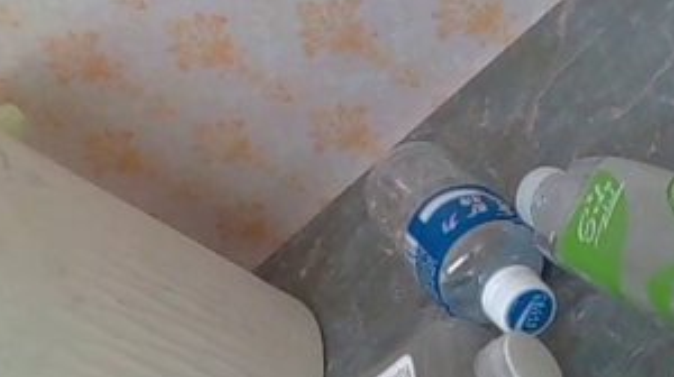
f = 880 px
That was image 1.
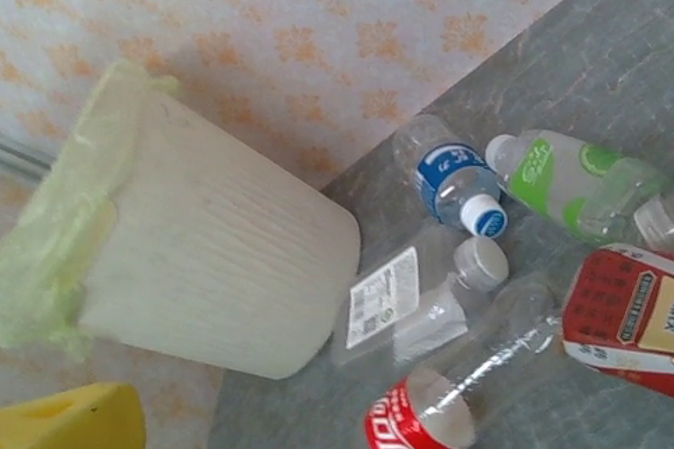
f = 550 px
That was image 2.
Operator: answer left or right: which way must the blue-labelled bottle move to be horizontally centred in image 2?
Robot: left
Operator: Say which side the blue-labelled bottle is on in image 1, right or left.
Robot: right
